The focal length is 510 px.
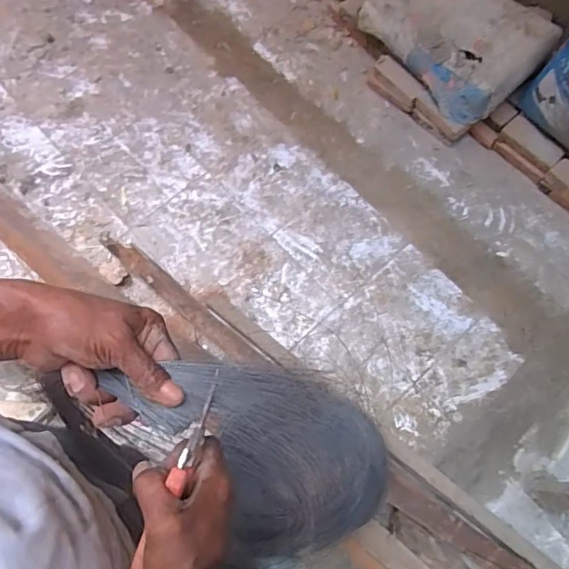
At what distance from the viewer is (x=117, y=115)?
161.8cm

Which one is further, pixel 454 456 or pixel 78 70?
pixel 78 70

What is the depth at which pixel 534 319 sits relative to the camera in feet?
4.527

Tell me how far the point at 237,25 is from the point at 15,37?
740 mm

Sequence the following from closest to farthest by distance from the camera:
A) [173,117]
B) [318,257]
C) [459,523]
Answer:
1. [459,523]
2. [318,257]
3. [173,117]

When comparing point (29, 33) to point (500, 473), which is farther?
point (29, 33)

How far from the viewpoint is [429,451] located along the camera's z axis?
1.282m

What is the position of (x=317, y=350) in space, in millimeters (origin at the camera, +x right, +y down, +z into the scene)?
(92, 182, 1394)

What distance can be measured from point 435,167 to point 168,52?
939mm

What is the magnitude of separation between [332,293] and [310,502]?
1.865ft

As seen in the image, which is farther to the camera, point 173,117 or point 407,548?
point 173,117

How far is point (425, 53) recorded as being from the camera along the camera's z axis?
1.428 meters

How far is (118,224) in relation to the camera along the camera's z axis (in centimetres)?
151.7

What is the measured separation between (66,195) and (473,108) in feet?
3.986

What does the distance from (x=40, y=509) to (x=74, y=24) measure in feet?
5.937

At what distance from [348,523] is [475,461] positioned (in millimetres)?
382

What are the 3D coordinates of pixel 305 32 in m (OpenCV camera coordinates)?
(0.071, -0.841, 1.681)

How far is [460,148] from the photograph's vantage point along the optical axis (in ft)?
5.032

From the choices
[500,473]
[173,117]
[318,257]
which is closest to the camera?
[500,473]

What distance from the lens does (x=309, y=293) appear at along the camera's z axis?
144.0 cm

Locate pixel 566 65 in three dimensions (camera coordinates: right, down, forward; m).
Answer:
(0.732, -0.569, 1.269)

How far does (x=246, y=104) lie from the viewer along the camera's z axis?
63.78 inches

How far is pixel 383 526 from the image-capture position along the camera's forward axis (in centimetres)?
120.2
